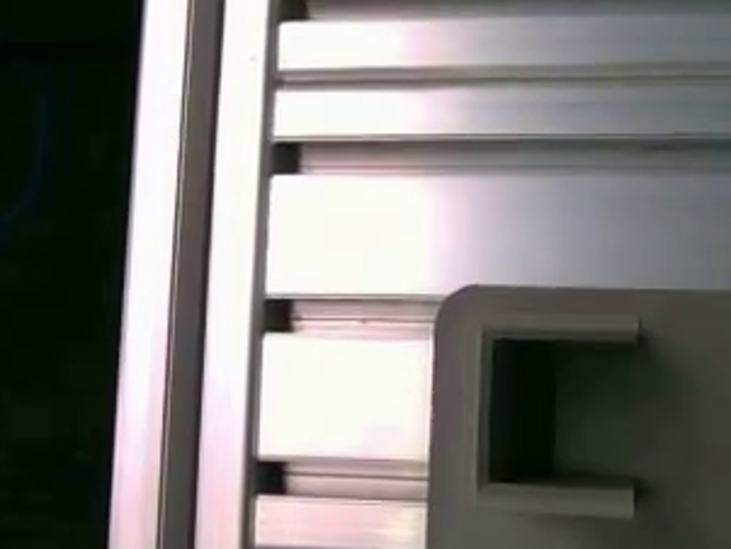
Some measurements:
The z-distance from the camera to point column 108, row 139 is 119.5 cm.
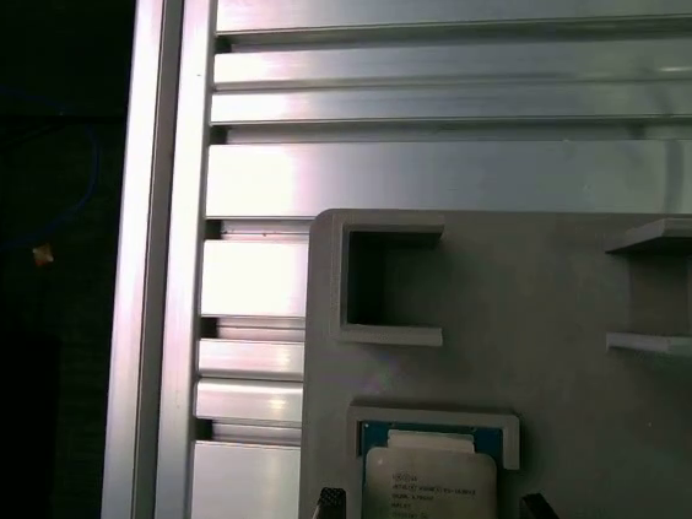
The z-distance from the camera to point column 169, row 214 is 19.0 cm.
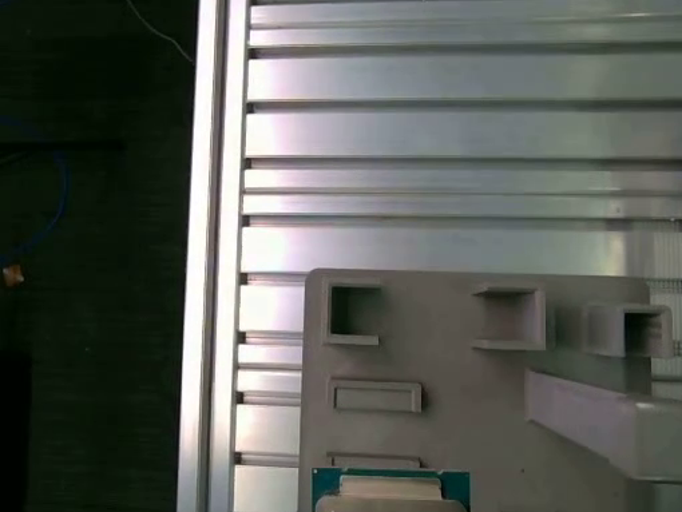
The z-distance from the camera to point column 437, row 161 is 35.8 cm.
